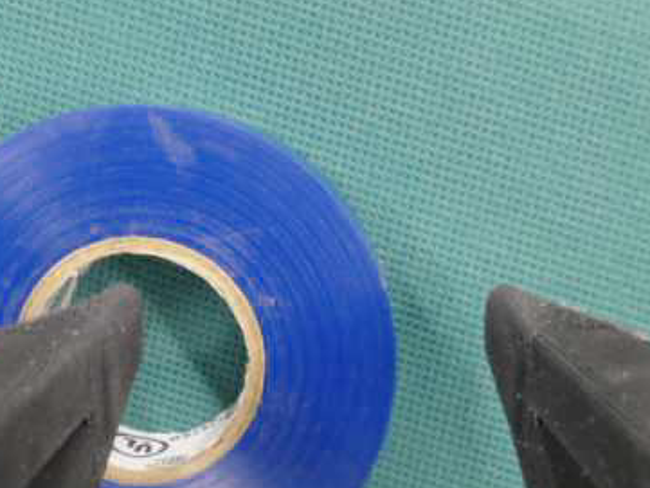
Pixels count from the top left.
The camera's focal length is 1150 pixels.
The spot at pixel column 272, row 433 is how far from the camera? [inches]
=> 6.5 in
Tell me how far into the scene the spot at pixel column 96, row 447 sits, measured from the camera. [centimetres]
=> 14.5 cm
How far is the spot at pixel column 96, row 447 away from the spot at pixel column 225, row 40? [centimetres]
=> 6.7 cm
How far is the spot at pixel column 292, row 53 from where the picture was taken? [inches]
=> 7.0 in
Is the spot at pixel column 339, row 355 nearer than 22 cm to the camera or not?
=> Yes
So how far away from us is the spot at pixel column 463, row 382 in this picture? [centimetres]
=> 18.2 cm
